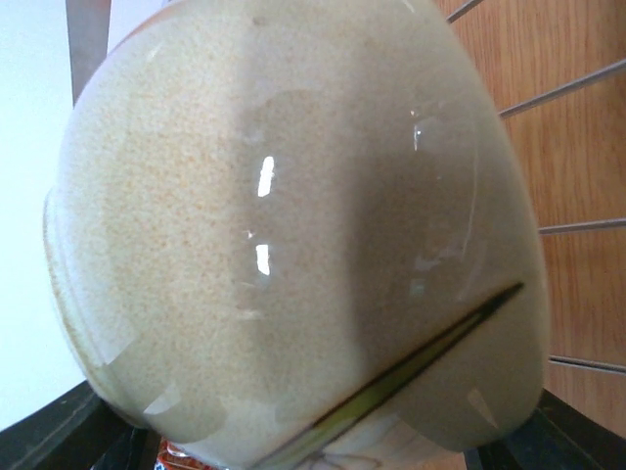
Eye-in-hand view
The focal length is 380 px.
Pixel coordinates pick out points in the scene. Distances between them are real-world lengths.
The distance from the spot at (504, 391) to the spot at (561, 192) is 7 centimeters.
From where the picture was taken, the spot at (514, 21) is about 11 centimeters away.
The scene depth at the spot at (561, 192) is 11 centimeters.
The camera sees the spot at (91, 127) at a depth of 6 centimeters.
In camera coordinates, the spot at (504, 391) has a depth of 6 centimeters.
